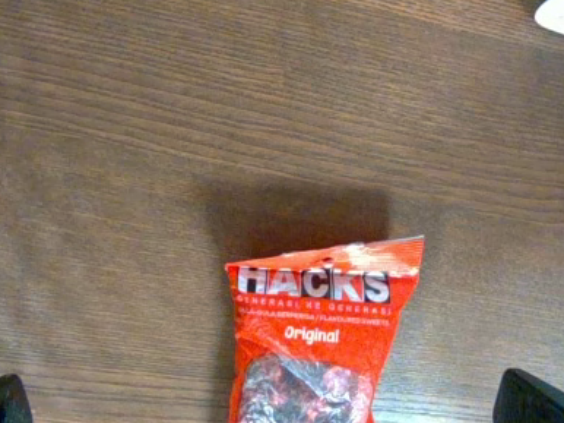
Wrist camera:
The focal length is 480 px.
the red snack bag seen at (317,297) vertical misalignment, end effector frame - 8 centimetres down
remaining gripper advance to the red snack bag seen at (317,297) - 16 centimetres
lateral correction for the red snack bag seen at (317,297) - Right
